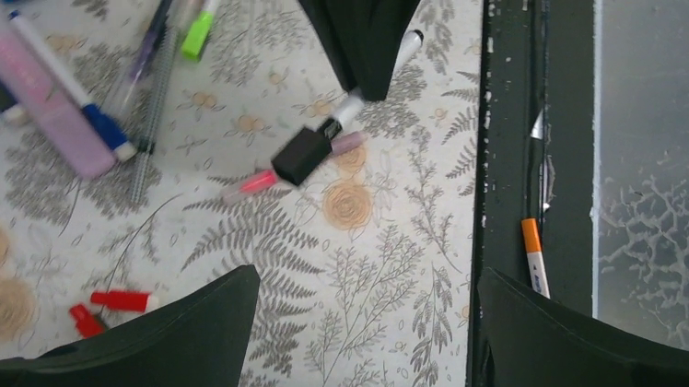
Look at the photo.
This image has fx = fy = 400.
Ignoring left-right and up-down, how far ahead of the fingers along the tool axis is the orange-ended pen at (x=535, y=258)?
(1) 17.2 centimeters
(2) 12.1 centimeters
(2) 12.1 centimeters
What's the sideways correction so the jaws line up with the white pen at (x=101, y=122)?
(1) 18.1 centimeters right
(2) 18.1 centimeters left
(2) 18.1 centimeters left
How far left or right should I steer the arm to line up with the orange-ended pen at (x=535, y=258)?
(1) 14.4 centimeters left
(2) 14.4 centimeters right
(2) 14.4 centimeters right
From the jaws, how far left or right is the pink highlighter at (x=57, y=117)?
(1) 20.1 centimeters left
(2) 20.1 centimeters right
(1) 20.1 centimeters left
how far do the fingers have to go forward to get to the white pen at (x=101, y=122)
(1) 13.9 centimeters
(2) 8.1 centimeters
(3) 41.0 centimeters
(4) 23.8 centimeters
(1) 13.9 centimeters
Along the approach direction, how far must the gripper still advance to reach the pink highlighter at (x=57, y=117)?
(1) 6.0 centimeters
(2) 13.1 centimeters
(2) 13.1 centimeters
